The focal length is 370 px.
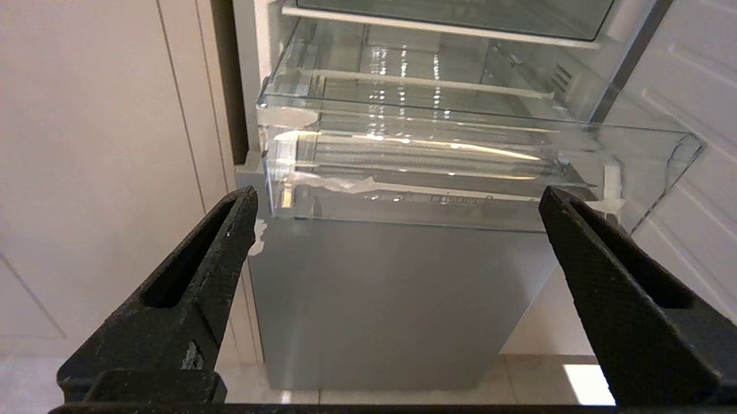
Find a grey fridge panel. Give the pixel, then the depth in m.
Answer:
[391, 298], 0.773 m

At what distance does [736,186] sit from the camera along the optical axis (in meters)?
0.36

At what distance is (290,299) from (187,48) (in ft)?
1.62

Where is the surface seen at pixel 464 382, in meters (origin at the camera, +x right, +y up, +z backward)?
(0.276, -0.508, -1.049)

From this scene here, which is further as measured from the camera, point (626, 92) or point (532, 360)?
point (532, 360)

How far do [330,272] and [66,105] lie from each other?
1.672ft

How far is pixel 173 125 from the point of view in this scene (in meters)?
0.60

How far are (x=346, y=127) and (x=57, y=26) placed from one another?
463 mm

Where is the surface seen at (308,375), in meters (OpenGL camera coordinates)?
(-0.161, -0.461, -0.994)

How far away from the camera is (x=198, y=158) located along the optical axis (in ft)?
2.12

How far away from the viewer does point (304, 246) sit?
26.24 inches

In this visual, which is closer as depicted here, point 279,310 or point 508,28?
point 508,28

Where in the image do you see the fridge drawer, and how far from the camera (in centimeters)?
(415, 173), 38.3 centimeters

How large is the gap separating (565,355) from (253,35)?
126.0cm

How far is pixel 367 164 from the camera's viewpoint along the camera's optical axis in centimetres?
36.9

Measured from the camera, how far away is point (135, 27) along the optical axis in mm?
499

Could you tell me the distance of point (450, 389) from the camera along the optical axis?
1.07 metres

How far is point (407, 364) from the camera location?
966 mm
